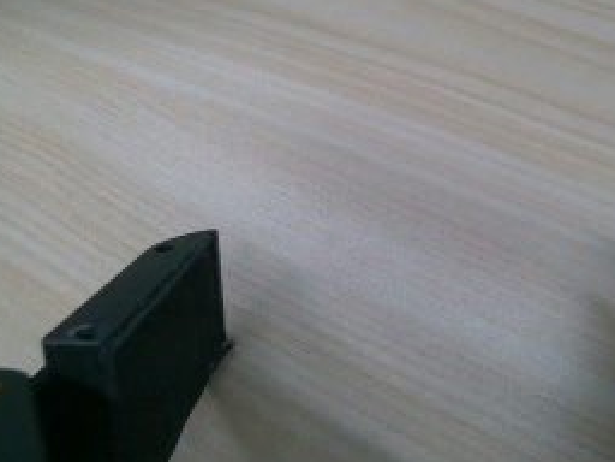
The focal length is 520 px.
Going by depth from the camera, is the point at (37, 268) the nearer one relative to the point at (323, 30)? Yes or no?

yes

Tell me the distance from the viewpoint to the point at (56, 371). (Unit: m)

around 0.061 metres

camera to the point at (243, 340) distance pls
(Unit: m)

around 0.104 metres

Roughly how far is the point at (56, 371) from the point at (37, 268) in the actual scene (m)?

around 0.063 metres

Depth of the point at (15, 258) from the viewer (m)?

around 0.119 metres

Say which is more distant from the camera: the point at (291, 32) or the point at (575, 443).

the point at (291, 32)

